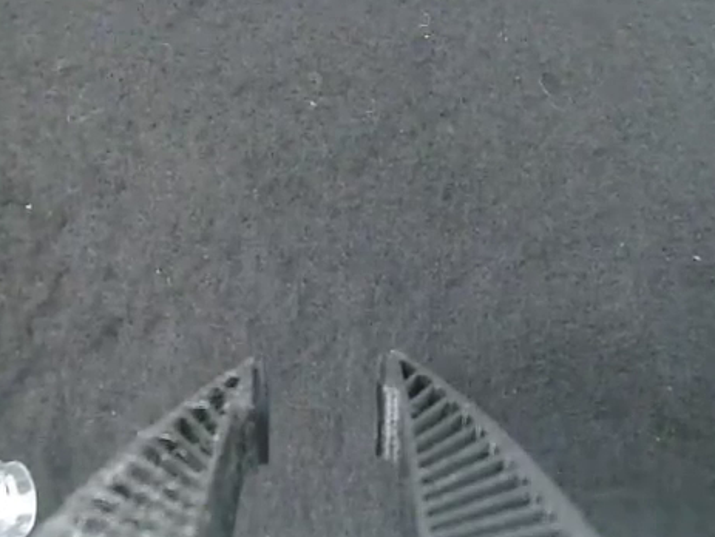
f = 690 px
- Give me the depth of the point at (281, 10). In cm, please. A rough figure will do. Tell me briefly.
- Roughly 24 centimeters.
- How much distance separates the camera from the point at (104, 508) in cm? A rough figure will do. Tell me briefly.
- Approximately 10 centimeters.
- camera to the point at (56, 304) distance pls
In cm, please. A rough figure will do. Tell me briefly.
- Approximately 20 centimeters.
